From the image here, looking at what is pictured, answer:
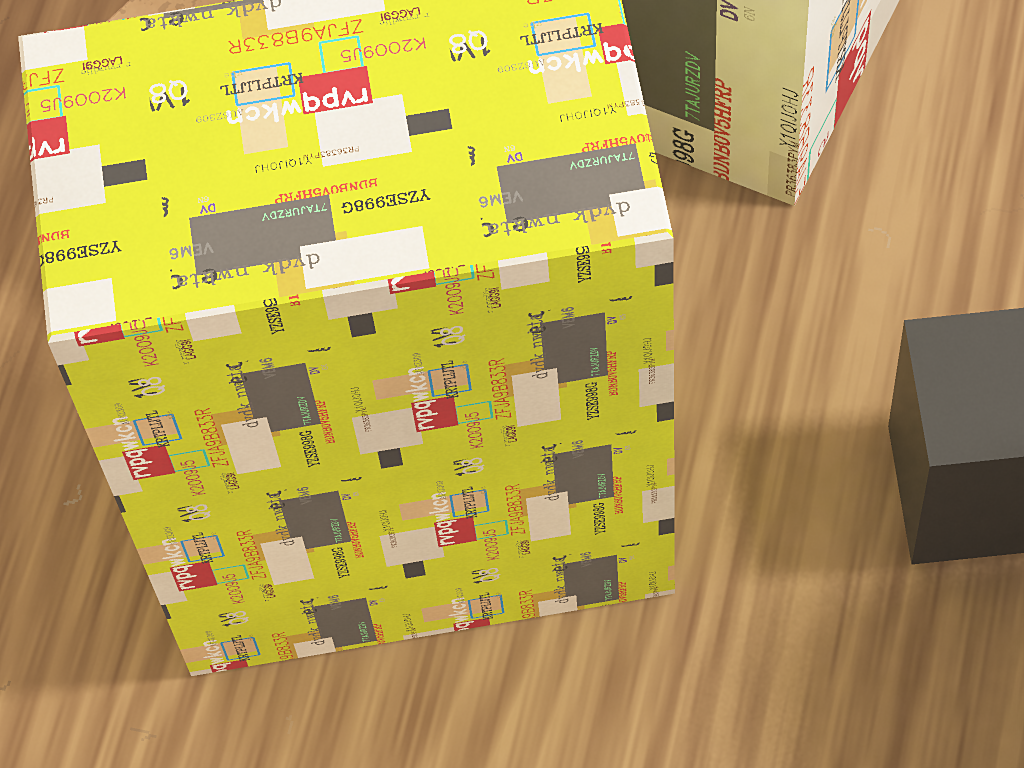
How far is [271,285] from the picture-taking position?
44.4cm

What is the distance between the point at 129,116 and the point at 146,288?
3.3 cm

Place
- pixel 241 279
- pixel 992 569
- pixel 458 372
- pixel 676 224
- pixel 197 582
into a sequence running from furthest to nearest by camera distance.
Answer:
1. pixel 676 224
2. pixel 992 569
3. pixel 197 582
4. pixel 458 372
5. pixel 241 279

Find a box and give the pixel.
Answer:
[362,311]

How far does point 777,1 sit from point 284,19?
0.124 metres

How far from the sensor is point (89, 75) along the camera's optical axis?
0.464 m

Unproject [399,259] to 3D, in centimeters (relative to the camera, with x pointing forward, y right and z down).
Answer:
(44.5, -1.8, -2.0)

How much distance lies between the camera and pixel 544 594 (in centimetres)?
56.5

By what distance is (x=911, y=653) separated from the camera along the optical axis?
1.861 ft

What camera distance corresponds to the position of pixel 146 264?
1.467ft

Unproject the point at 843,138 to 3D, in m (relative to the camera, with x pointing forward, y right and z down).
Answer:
(0.624, 0.074, -0.055)

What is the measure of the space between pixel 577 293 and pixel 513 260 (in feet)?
0.054

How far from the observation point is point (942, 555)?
22.57 inches

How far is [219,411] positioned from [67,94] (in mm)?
59

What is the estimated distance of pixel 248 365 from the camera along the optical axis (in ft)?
1.508

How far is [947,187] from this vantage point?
0.616 metres

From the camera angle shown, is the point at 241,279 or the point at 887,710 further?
the point at 887,710

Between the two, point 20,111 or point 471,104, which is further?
point 20,111
